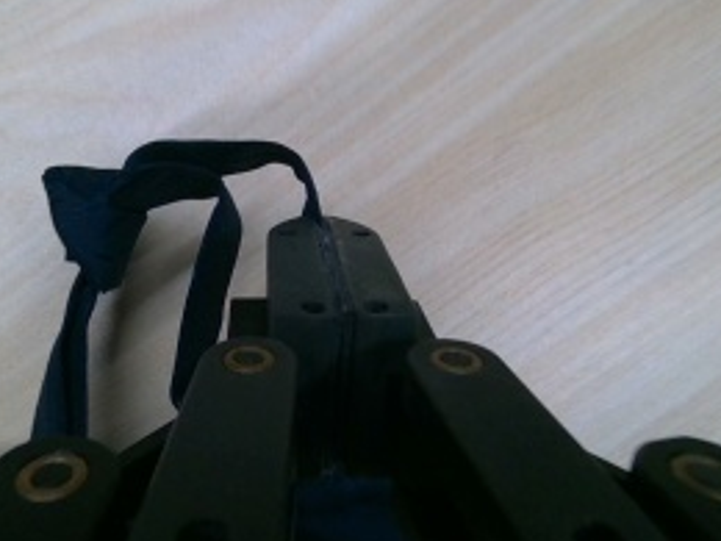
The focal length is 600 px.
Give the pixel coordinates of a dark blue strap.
95,223

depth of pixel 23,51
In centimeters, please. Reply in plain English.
From the look of it, pixel 23,51 is 13.7 centimetres from the camera.

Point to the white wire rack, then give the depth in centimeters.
I don't see a white wire rack.

